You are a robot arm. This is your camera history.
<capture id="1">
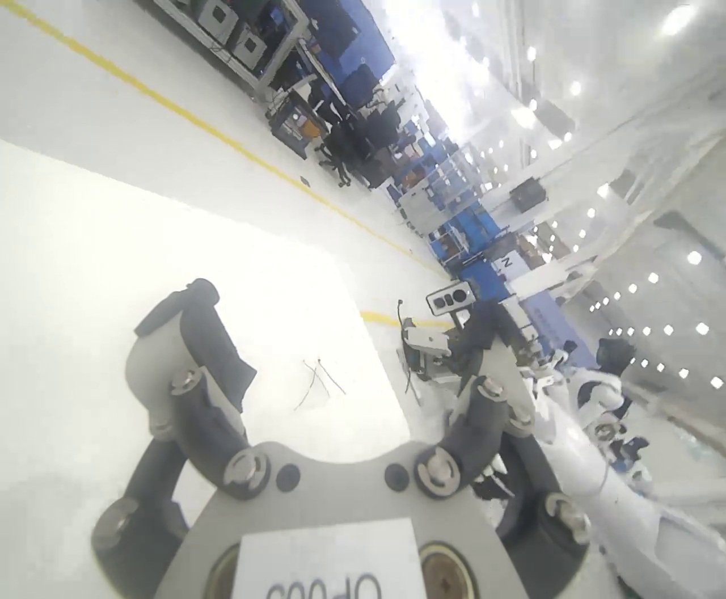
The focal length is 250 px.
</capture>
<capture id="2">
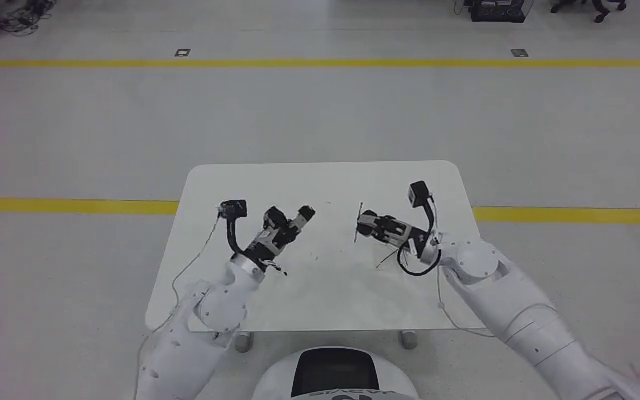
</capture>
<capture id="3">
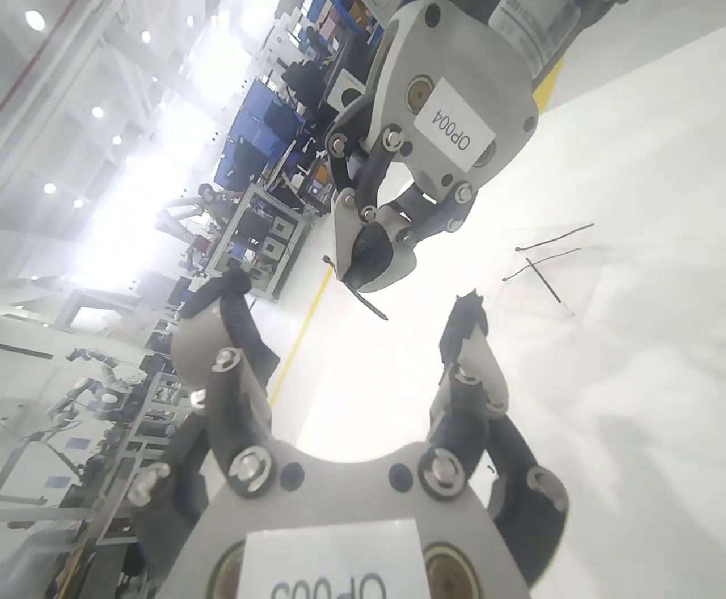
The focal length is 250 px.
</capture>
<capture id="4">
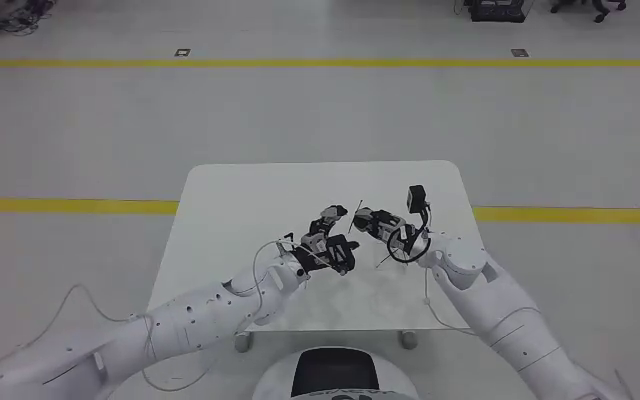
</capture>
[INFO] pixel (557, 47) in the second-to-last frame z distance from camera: 9.7 cm
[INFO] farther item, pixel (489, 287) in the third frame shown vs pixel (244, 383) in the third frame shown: pixel (489, 287) in the third frame shown
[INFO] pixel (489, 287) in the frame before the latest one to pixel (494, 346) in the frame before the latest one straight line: 8.6 cm
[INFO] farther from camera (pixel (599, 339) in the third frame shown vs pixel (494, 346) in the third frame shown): pixel (494, 346) in the third frame shown
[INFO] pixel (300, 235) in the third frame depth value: 362.1 cm
